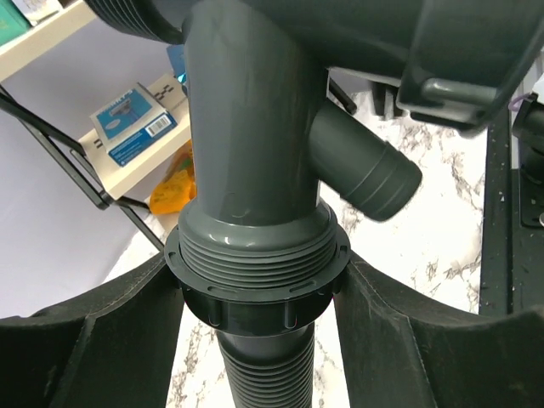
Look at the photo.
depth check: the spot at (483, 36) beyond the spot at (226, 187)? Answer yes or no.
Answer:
no
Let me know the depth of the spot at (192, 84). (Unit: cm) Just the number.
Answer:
9.8
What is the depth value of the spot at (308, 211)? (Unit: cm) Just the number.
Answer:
11.2
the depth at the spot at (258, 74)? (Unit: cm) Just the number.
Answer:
8.7
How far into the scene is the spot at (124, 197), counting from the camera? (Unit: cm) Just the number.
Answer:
62.4
